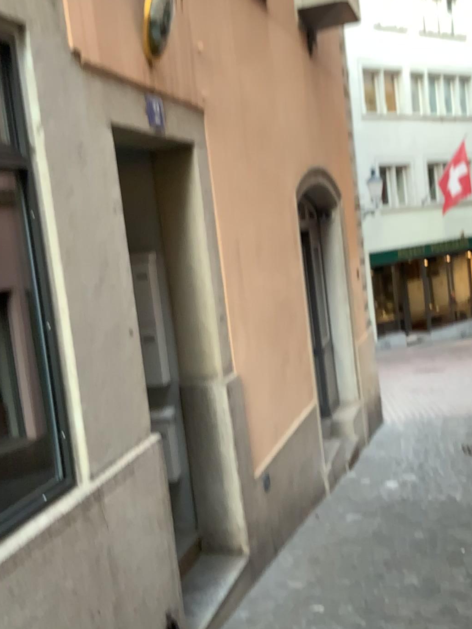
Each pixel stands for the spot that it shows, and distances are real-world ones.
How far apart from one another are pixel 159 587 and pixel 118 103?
2.14m

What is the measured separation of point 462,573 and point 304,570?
923 millimetres

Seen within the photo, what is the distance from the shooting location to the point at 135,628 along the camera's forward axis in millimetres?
3016

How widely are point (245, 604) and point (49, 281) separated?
230 centimetres

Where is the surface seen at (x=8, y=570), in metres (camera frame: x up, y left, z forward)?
(-0.76, 0.68, 2.28)

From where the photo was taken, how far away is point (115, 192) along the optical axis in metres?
3.20

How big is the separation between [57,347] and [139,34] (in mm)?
1694

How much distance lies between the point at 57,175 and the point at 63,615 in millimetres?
1528

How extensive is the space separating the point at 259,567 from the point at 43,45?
329 centimetres

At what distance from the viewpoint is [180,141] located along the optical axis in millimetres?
4000

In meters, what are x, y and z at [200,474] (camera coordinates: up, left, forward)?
(-0.95, 0.21, 4.47)

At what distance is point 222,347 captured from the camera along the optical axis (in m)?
4.38

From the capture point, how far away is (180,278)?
4.37 metres

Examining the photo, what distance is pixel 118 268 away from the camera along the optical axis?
319 centimetres

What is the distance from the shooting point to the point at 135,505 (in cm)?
312

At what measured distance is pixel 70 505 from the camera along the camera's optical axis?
264 cm

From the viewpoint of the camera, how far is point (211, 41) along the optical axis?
4504mm

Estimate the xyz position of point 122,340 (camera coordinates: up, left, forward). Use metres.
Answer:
(-0.11, 0.49, 3.20)
